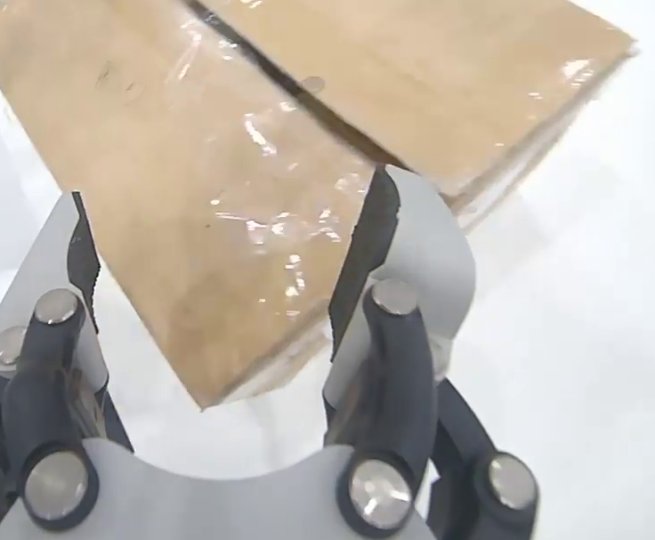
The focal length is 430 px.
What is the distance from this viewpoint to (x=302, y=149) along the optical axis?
18.6 centimetres

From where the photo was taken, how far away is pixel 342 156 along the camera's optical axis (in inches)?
7.22

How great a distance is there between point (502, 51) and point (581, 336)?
0.708 ft

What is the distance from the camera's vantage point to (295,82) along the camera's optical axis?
19.1 centimetres

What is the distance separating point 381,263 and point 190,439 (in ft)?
0.962

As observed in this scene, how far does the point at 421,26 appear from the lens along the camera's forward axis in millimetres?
195

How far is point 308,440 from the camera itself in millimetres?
328

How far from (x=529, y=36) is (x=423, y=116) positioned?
0.062 metres

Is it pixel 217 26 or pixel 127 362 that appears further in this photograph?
pixel 127 362

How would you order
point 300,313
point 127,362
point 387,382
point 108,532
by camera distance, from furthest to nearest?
1. point 127,362
2. point 300,313
3. point 387,382
4. point 108,532

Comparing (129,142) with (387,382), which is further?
(129,142)

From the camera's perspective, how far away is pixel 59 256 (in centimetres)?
9.0

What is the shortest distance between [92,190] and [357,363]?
17.3 centimetres

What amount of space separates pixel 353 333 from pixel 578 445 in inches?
11.38

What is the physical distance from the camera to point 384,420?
74 millimetres

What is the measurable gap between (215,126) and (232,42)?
0.049 metres

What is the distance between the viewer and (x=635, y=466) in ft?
1.022

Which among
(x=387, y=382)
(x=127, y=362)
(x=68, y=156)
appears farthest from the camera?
(x=127, y=362)

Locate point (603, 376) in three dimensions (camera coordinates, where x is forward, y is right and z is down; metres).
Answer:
(0.323, 0.176, 0.068)

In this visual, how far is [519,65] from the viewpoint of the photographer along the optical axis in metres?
0.187

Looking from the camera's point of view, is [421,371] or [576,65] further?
[576,65]

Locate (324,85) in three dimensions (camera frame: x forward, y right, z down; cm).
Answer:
(18.9, -0.1, -8.4)

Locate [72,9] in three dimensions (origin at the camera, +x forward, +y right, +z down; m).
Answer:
(0.215, -0.156, -0.160)
